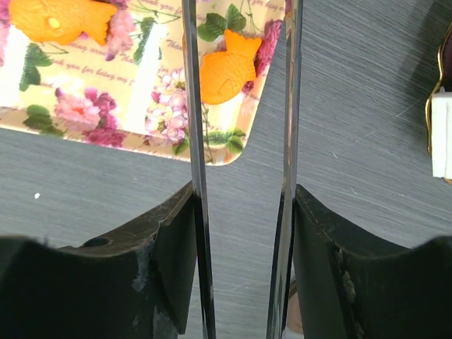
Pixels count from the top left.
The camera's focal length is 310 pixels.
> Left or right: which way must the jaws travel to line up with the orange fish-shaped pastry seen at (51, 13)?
left
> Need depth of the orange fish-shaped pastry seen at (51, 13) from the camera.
about 19.0 cm
